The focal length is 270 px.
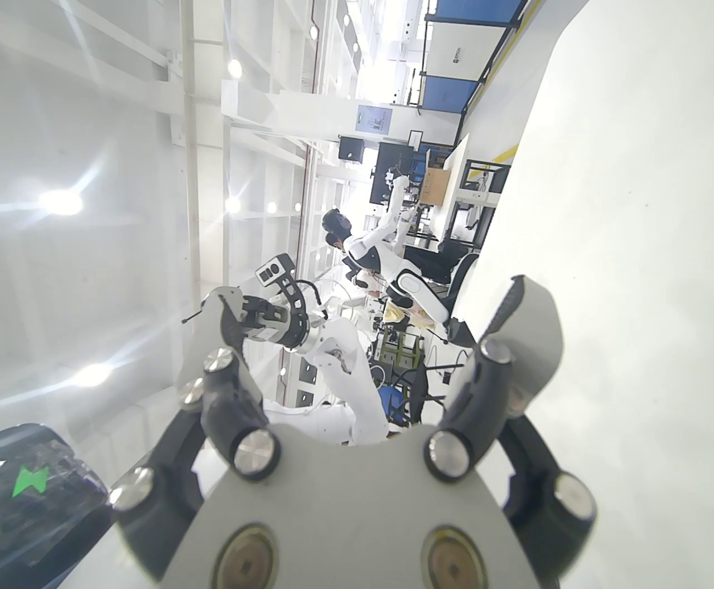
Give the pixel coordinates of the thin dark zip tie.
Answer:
(193, 315)

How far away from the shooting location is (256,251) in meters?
5.050

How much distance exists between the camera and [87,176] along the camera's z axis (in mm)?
2756

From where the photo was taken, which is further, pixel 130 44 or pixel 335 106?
pixel 335 106

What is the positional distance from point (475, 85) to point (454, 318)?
3811mm

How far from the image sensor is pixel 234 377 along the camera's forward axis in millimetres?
78

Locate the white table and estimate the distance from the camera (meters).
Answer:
(614, 222), 0.247 meters

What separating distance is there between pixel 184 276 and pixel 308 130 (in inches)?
134.60

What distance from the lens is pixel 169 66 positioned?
331.7 cm

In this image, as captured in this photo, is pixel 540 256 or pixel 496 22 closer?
pixel 540 256

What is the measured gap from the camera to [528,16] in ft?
7.884

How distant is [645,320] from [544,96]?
0.468 metres

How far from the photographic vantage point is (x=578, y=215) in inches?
11.84

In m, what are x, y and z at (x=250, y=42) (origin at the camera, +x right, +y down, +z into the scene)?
(-1.811, -3.890, 4.042)

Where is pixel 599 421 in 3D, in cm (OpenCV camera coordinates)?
(20.3, 12.0, 21.5)

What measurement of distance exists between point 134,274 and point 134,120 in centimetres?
197.6

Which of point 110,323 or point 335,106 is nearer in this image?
point 110,323

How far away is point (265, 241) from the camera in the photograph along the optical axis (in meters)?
5.171

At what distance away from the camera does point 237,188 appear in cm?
437.5
